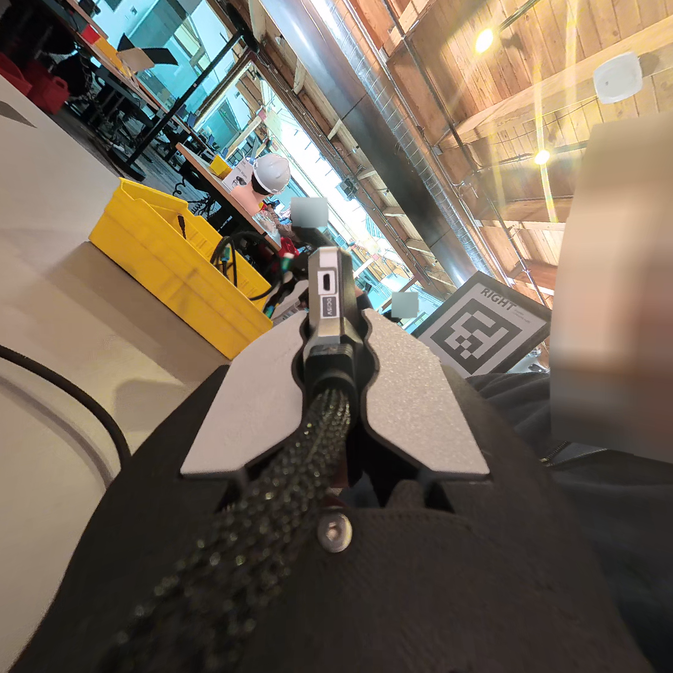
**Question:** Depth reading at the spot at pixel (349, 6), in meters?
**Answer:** 2.95

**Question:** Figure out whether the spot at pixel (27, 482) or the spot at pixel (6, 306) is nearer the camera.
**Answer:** spot at pixel (27, 482)

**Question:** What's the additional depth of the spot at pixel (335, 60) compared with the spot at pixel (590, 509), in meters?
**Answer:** 3.20

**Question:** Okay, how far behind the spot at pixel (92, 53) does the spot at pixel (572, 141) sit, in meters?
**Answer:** 0.59

